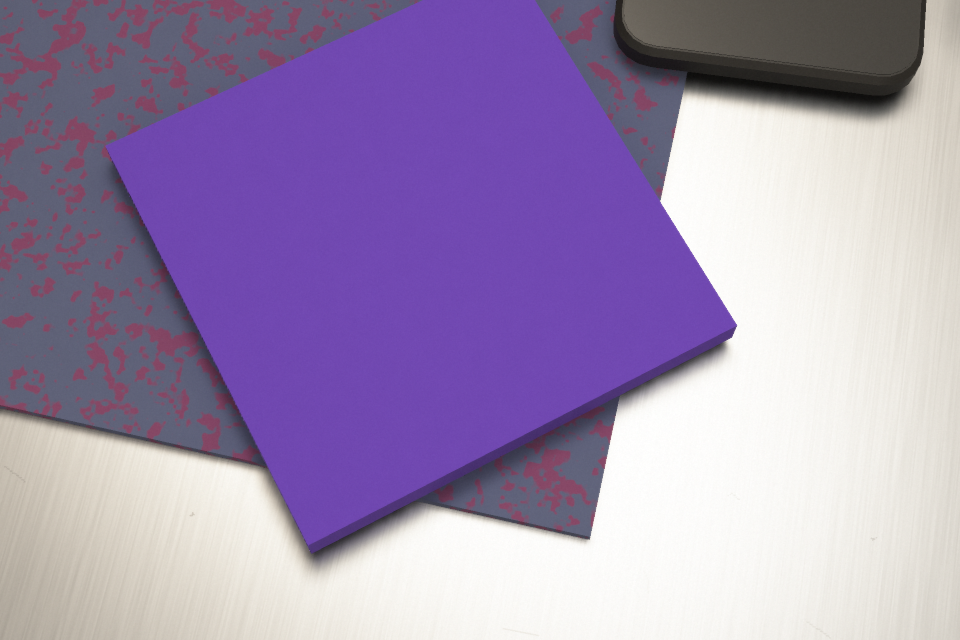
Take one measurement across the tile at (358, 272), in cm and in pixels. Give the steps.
True size ≈ 10.5 cm
Edge pixels: (208, 349), (621, 140)
Size in the image = sqrt((621 - 208)^2 + (349 - 140)^2) = 463 px
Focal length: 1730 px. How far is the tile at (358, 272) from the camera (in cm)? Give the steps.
Distance = focal length * true size / size in the image = 1730 * 10.5 / 463 = 39.2 cm
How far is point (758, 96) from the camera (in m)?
0.41
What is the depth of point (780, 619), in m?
0.37
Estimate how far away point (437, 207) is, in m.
0.39
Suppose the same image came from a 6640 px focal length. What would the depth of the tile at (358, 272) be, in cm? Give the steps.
Distance = focal length * true size / size in the image = 6640 * 10.5 / 463 = 150.6 cm
